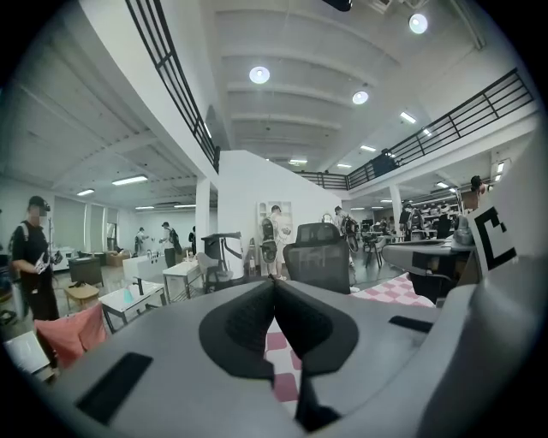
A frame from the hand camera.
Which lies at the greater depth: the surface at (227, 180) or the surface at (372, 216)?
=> The surface at (372, 216)
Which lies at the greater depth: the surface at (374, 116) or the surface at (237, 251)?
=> The surface at (374, 116)
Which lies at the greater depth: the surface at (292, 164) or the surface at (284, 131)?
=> The surface at (292, 164)
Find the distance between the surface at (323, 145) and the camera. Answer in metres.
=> Approximately 7.36 metres
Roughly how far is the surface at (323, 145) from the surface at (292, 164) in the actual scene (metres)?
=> Approximately 2.51 metres
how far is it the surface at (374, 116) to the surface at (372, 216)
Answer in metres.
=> Approximately 5.17 metres
